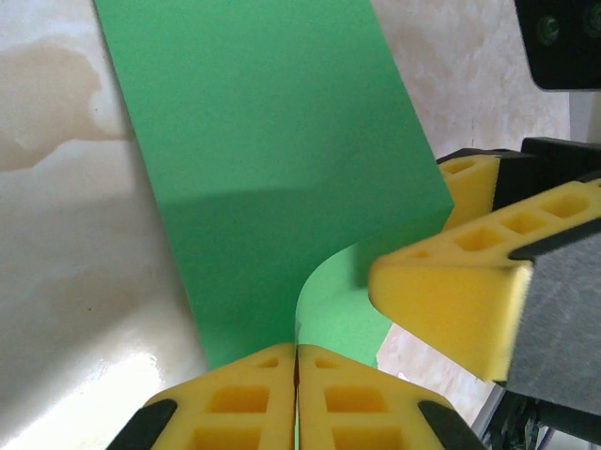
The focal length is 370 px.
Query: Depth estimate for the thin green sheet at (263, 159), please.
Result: approx. 4.5 in
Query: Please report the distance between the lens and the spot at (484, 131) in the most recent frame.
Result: approx. 11.2 in
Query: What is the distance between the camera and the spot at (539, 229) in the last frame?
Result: approx. 3.5 in
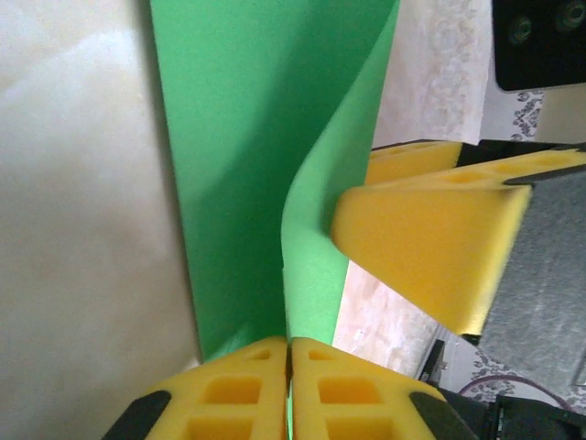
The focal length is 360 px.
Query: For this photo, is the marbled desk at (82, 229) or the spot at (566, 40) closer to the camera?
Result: the marbled desk at (82, 229)
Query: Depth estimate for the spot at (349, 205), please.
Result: approx. 3.6 in
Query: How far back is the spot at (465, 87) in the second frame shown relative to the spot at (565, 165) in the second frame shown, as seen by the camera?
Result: approx. 10.9 in
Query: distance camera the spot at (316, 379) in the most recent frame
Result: approx. 2.8 in
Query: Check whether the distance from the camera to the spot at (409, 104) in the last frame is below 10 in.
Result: yes
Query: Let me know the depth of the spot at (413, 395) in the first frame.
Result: approx. 2.6 in
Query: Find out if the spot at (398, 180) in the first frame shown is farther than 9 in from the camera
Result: no
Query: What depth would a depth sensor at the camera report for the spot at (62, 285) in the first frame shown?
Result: approx. 3.8 in
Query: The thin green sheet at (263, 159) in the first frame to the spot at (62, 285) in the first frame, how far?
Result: approx. 2.6 in
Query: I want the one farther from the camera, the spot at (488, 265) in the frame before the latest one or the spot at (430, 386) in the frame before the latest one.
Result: the spot at (430, 386) in the frame before the latest one
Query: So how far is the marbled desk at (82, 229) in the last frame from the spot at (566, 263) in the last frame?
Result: approx. 3.9 in
